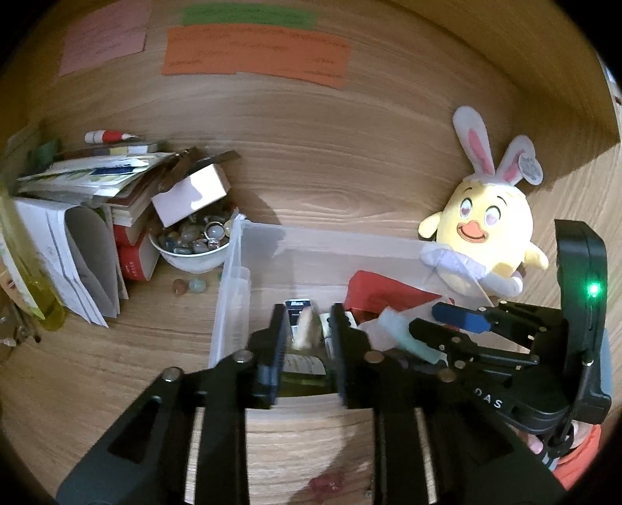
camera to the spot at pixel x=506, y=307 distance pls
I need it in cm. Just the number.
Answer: 15.2
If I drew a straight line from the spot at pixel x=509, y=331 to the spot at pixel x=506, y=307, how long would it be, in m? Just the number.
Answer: 0.031
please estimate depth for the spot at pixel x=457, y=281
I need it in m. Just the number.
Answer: 0.253
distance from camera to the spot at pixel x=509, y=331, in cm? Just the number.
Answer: 12.9
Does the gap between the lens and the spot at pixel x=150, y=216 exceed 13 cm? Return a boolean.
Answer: True
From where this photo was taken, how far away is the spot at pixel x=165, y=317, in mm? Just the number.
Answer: 199
